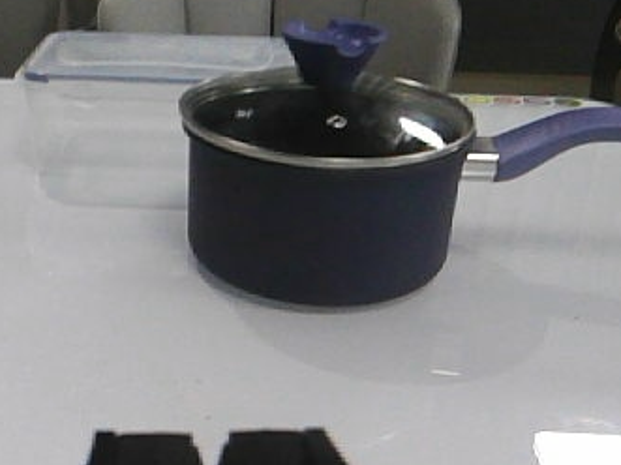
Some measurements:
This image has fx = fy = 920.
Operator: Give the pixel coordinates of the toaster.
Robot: Not visible.
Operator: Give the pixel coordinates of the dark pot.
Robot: (329, 194)
